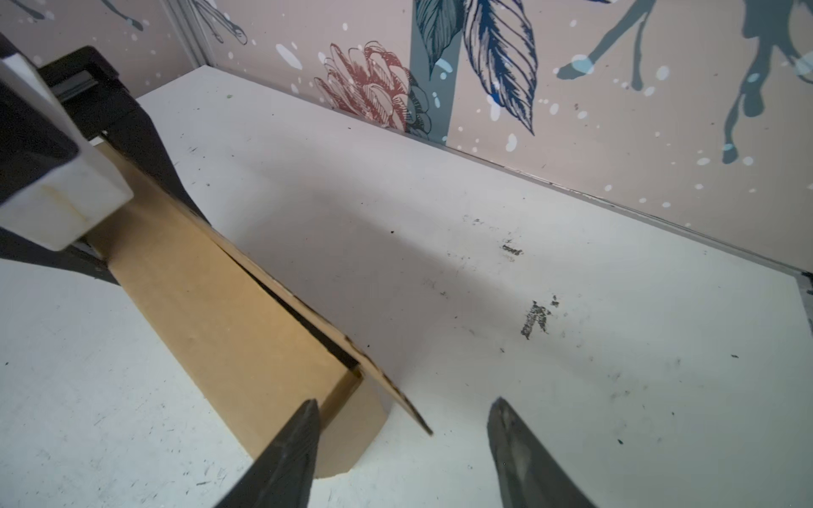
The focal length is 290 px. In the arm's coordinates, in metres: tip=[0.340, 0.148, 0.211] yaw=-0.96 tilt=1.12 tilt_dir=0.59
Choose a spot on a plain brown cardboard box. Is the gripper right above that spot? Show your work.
Plain brown cardboard box: pixel (252, 355)
Going straight down, the gripper lands at: (393, 457)
Error right in the image ~ -0.071 m
Error up in the image ~ 0.029 m
Image right, in the arm's axes = (cos(yaw), sin(yaw)) = (cos(-0.96), sin(-0.96)) = (0.574, -0.819)
Image up, in the arm's axes = (-sin(yaw), cos(yaw)) = (0.819, 0.574)
Move = error right * image right + error up * image up = -0.071 * (0.574, -0.819) + 0.029 * (0.819, 0.574) = (-0.017, 0.075) m
Target = tip + move = (0.340, 0.148) + (-0.017, 0.075) = (0.323, 0.223) m
Distance to move = sqrt((-0.017)**2 + 0.075**2) = 0.077 m
Lined up (within 0.02 m)? 0.077 >= 0.02, so no
